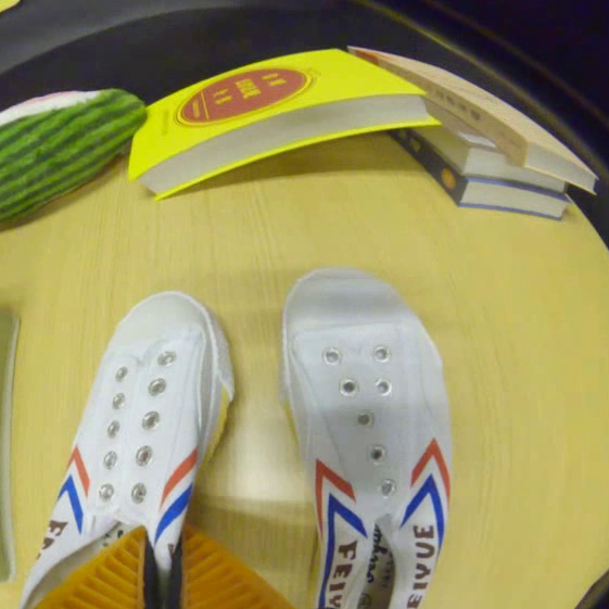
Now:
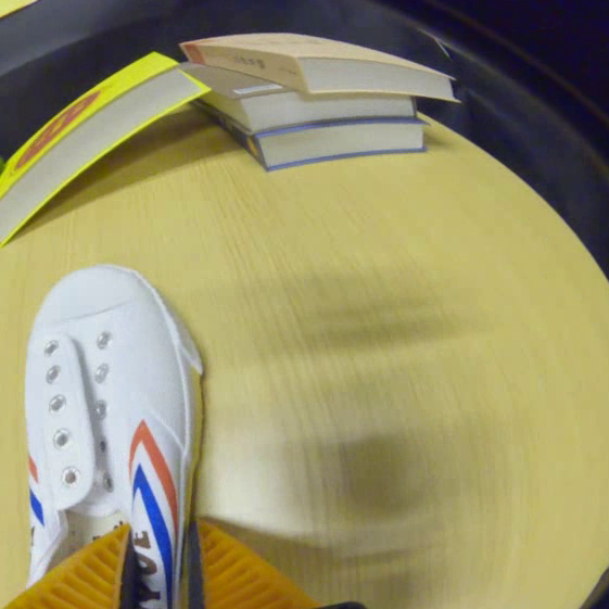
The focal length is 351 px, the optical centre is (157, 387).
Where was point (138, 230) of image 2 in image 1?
[346, 225]
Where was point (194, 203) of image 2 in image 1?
[395, 213]
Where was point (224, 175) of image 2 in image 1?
[412, 191]
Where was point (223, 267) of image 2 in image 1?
[436, 291]
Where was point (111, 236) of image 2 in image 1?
[315, 222]
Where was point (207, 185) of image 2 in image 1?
[401, 197]
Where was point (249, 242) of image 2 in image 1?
[451, 272]
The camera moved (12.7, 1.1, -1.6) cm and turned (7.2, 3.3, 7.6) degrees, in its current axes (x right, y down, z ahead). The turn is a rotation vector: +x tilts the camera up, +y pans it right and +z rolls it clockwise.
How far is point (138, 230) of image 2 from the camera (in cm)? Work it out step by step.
Same point in image 1: (346, 225)
Lens distortion: too large to triangulate
Depth by eye ≈ 24.8 cm
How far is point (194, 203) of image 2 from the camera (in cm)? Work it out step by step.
Same point in image 1: (395, 213)
Lens distortion: too large to triangulate
Depth by eye ≈ 23.8 cm
